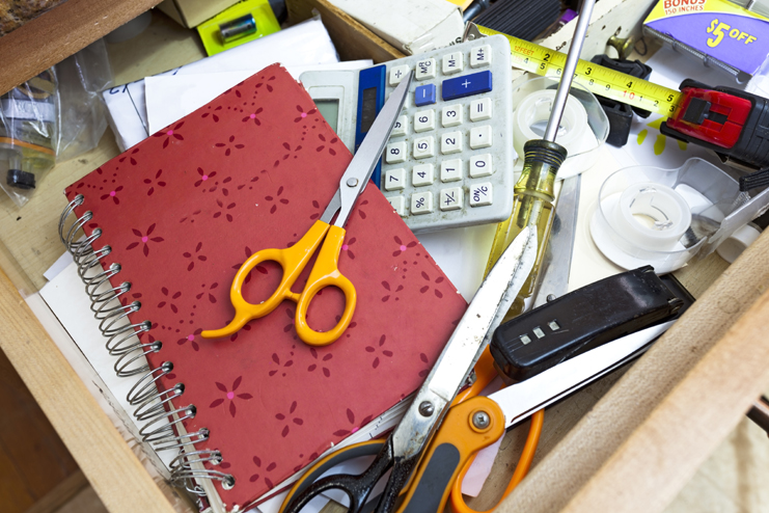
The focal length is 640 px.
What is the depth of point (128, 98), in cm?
45.6
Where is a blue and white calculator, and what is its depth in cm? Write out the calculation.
Pixel: (435, 131)
Endpoints: (304, 73), (512, 199)
Apparent size = √((512 - 304)² + (199 - 73)²) = 243 px
Real size ≈ 15.2 cm
Distance = focal length × real size / apparent size = 640 × 15.2 / 243 = 40.0 cm
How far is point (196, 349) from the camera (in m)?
0.347
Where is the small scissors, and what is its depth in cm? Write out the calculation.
Pixel: (314, 240)
Endpoints: (225, 335), (410, 72)
Apparent size = √((410 - 225)² + (335 - 72)²) = 322 px
Real size ≈ 17.7 cm
Distance = focal length × real size / apparent size = 640 × 17.7 / 322 = 35.2 cm
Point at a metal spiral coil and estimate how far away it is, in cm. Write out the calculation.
Pixel: (133, 354)
Endpoints: (64, 209), (203, 493)
Apparent size = √((203 - 64)² + (493 - 209)²) = 316 px
Real size ≈ 17.8 cm
Distance = focal length × real size / apparent size = 640 × 17.8 / 316 = 36.1 cm
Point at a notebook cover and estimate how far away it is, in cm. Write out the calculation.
Pixel: (244, 214)
Endpoints: (182, 120), (347, 435)
Apparent size = √((347 - 182)² + (435 - 120)²) = 356 px
Real size ≈ 20.1 cm
Distance = focal length × real size / apparent size = 640 × 20.1 / 356 = 36.1 cm
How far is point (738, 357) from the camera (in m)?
0.261
